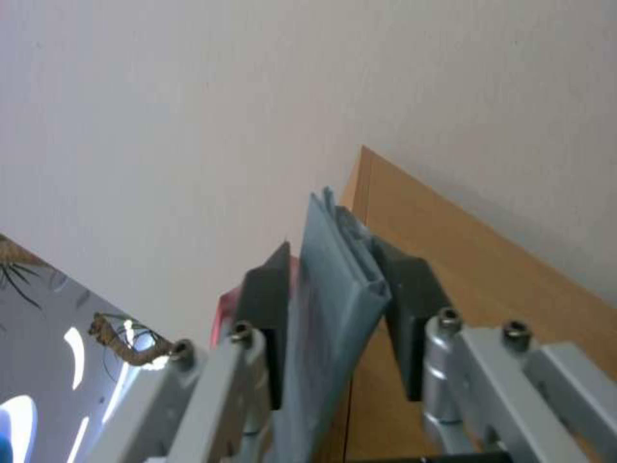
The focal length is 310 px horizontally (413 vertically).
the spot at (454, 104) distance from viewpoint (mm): 362
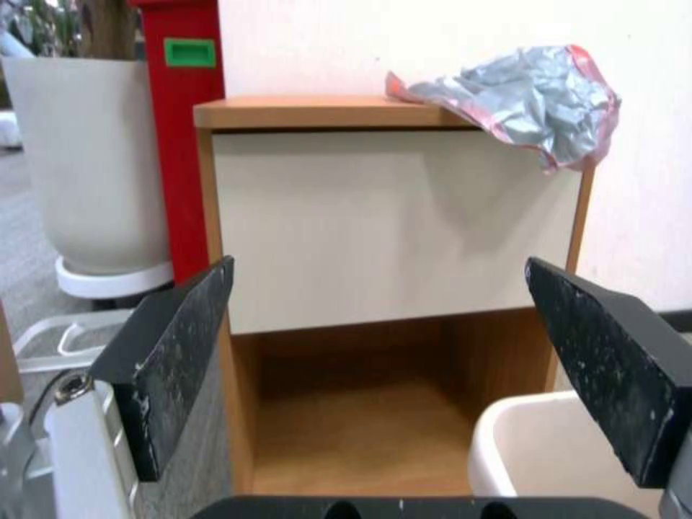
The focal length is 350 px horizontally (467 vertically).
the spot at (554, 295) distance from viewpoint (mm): 106
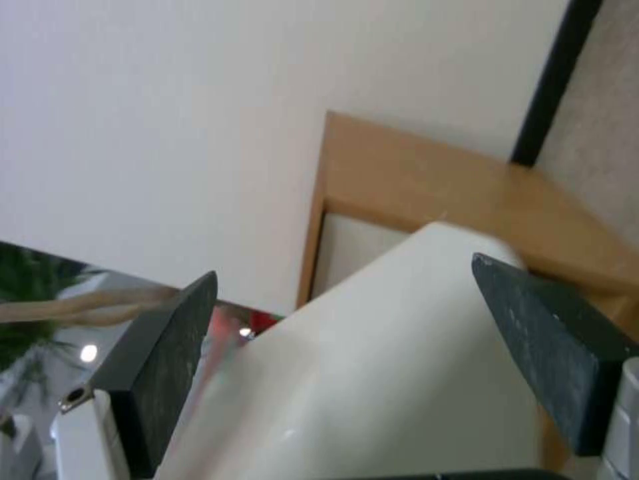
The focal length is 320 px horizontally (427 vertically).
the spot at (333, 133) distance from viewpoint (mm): 540
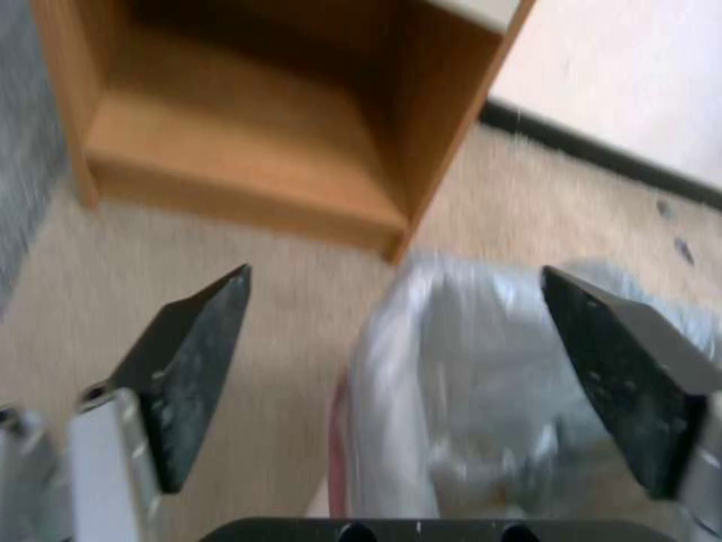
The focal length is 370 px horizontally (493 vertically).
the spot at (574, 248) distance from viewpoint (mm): 754
